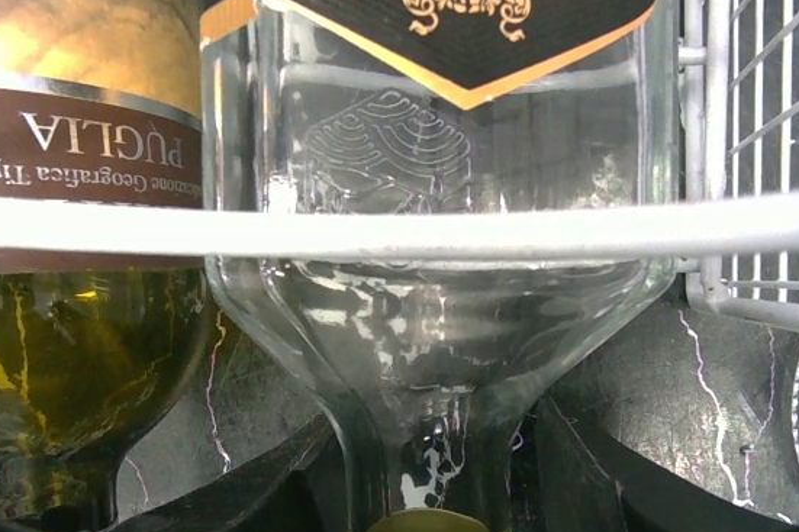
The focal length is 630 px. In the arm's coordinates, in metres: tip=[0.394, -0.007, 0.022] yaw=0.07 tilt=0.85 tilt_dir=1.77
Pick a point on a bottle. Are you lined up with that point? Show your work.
Bottle: pixel (23, 92)
Spot straight below the gripper: (449, 407)
Error right in the picture: about -0.053 m
Error up in the picture: about 0.056 m
Picture right, in the arm's axes = (cos(yaw), sin(yaw)) = (cos(0.07), sin(0.07)) = (0.998, 0.070)
Picture up, in the arm's axes = (-sin(yaw), cos(yaw)) = (-0.070, 0.998)
Move = error right * picture right + error up * picture up = -0.053 * (0.998, 0.070) + 0.056 * (-0.070, 0.998) = (-0.057, 0.052) m
Target = tip + move = (0.394, -0.007) + (-0.057, 0.052) = (0.337, 0.045) m
Length of the move = sqrt((-0.057)^2 + 0.052^2) = 0.077 m
Lined up (within 0.02 m)? 0.077 >= 0.02, so no
